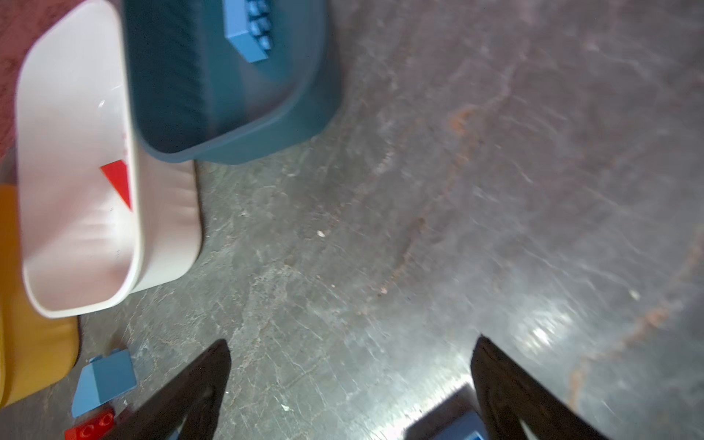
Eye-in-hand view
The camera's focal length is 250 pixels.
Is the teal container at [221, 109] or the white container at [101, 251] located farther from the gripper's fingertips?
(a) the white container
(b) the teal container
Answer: a
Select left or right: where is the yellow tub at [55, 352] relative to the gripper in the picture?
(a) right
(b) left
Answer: b
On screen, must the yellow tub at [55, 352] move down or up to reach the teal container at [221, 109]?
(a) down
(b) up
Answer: b
